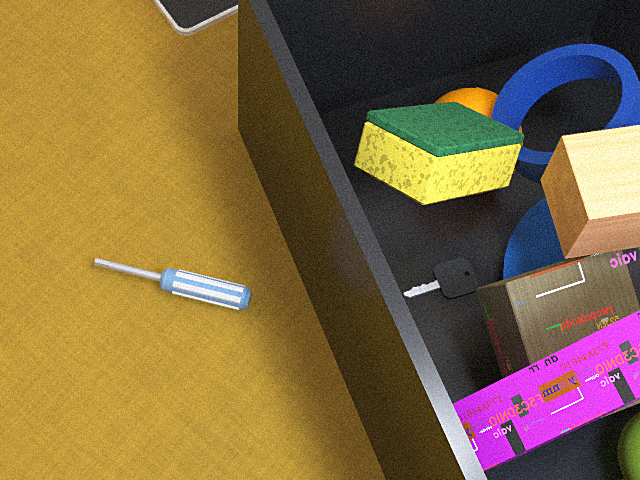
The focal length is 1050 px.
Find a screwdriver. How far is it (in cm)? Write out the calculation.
Pixel: (190, 285)
Opposite edges: (94, 261), (249, 300)
Apparent span = √((249 - 94)² + (300 - 261)²) = 160 px
True span ≈ 10.9 cm
Depth = focal length × true span / apparent span = 1050 × 10.9 / 160 = 71.5 cm
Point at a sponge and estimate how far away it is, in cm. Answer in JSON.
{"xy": [437, 151], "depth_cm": 58.9}
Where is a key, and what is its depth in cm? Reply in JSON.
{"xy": [449, 280], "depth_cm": 72.6}
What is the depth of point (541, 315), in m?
0.616
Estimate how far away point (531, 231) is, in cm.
73.3
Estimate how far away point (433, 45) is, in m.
0.758
